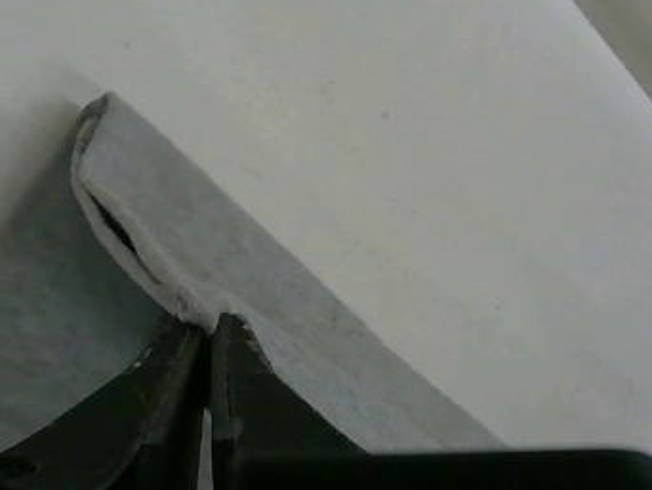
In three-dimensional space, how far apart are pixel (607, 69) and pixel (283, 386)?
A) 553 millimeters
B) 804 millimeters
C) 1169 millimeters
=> A
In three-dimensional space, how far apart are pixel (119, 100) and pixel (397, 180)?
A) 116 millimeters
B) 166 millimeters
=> B
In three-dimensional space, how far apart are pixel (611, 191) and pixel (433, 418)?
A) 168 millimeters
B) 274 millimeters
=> B
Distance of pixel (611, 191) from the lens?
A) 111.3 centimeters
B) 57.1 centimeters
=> B
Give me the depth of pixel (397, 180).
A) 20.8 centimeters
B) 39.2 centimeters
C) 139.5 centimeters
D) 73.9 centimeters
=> B
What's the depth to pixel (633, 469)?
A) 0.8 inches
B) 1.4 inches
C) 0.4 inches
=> B
